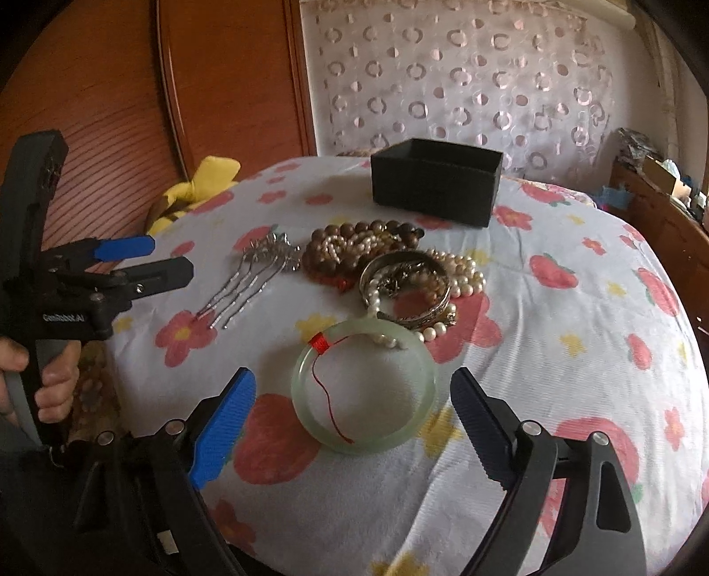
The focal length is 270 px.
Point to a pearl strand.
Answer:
(461, 274)

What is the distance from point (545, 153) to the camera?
138.5 centimetres

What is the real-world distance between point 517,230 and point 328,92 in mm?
2226

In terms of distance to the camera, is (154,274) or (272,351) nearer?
(154,274)

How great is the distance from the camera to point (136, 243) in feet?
0.57

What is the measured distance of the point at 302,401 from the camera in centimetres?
12.7

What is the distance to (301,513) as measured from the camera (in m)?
0.09

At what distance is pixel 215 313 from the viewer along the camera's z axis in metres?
0.18

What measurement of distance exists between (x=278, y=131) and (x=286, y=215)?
1.02m

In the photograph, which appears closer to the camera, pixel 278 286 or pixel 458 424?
pixel 458 424

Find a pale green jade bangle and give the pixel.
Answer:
[363, 389]

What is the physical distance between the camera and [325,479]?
98mm

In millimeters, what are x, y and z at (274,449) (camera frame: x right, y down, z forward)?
(-36, 70, 109)

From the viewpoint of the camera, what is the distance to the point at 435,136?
5.574ft

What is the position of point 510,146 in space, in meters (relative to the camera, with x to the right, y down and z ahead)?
(1.125, -1.091, 1.491)

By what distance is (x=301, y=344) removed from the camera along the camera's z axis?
0.507 ft

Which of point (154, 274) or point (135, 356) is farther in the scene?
point (135, 356)

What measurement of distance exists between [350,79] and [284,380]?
2.28m

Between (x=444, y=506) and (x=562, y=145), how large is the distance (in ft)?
7.23
